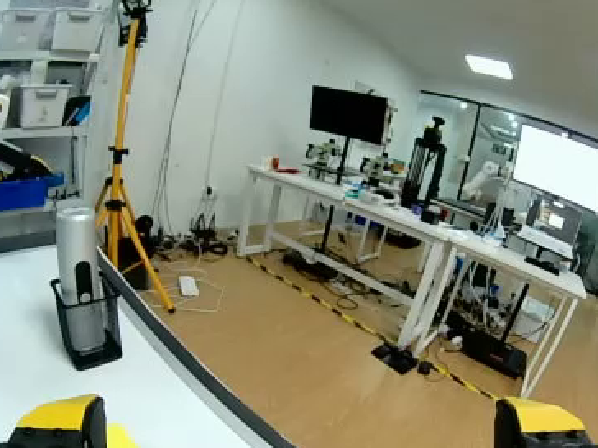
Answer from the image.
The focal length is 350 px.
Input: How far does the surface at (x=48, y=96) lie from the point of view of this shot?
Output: 53.1 in.
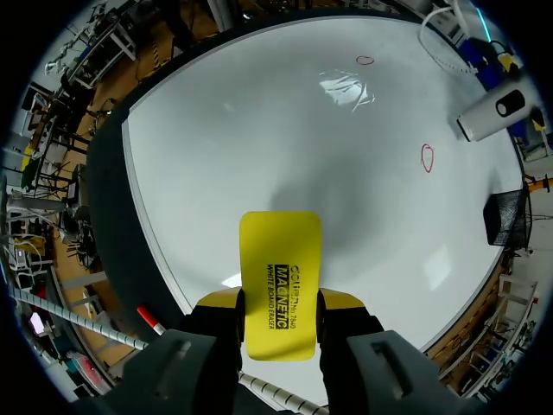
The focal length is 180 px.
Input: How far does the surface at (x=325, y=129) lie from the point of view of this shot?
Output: 6.9 in.
